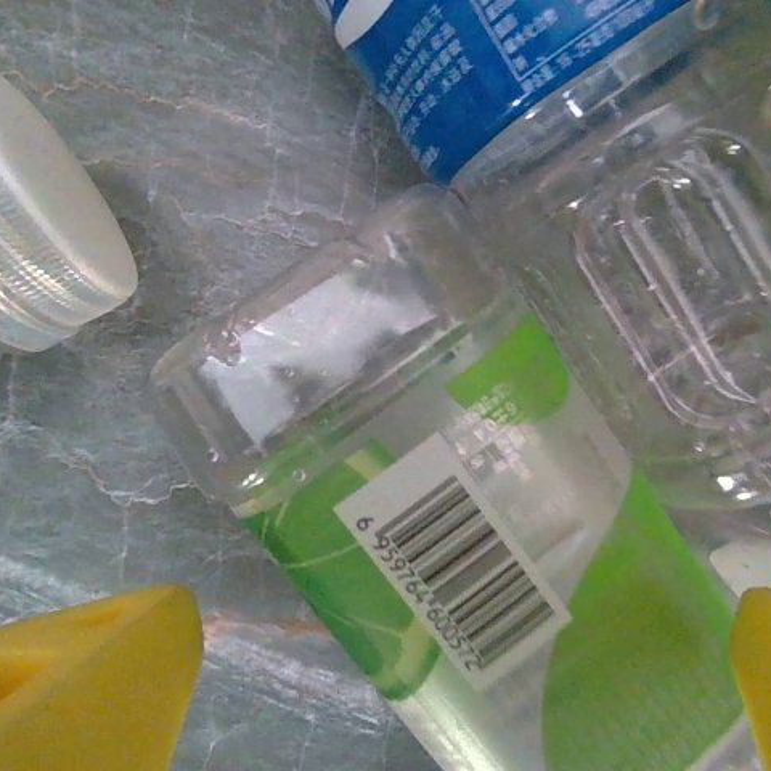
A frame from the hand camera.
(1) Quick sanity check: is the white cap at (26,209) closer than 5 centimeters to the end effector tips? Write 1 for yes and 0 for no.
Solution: 0
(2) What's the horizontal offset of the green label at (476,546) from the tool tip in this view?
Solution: right by 0.1 centimeters
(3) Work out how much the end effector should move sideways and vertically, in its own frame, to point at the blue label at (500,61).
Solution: right by 0.4 centimeters / up by 7.4 centimeters
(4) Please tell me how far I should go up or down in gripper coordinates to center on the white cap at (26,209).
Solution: up by 5.7 centimeters
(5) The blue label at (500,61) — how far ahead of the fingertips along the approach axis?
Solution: 2.6 centimeters
